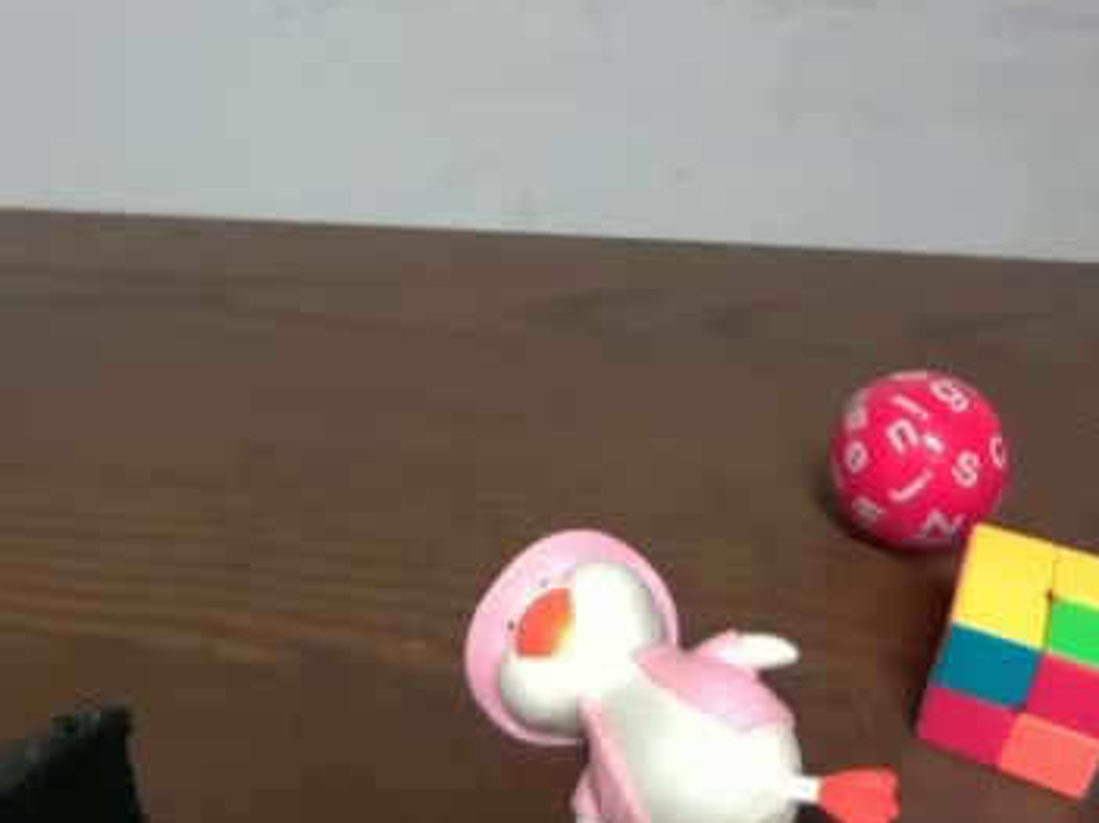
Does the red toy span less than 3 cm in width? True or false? False.
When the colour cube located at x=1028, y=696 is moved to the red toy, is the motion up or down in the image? Up.
